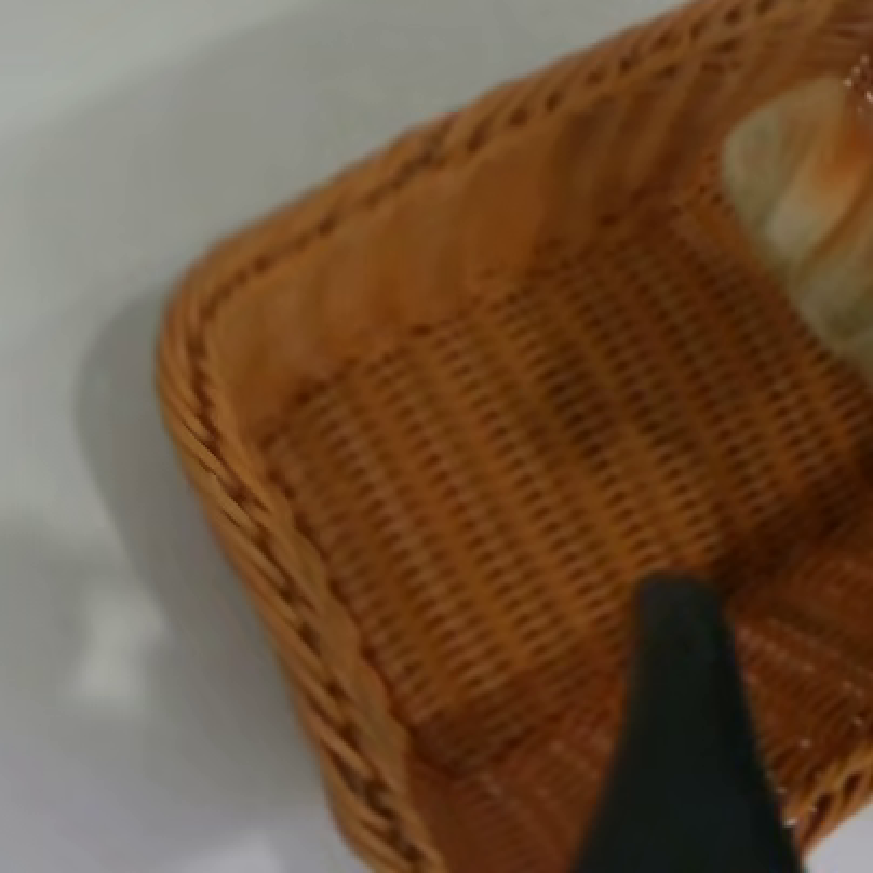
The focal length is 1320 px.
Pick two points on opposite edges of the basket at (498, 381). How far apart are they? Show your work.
Actual size ≈ 20.7 cm
Edges: (544, 71), (862, 802)
Apparent size = √((862 - 544)² + (802 - 71)²) = 797 px
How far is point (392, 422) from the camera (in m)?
0.395
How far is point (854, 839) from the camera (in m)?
0.443
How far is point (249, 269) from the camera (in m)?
0.302
